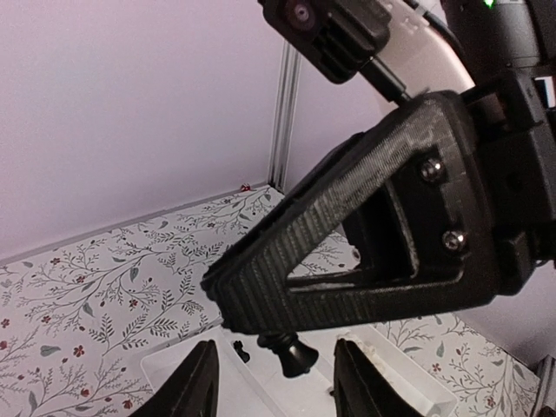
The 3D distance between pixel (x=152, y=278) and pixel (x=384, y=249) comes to 408 millimeters.
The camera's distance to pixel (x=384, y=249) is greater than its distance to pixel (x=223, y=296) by 27 millimeters.
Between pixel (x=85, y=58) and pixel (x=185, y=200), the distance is 359 millimeters.
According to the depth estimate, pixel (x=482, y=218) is 68 millimeters from the camera.
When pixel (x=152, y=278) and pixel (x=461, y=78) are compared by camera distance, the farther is pixel (x=152, y=278).
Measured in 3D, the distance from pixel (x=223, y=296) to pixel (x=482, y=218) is 71 millimeters.
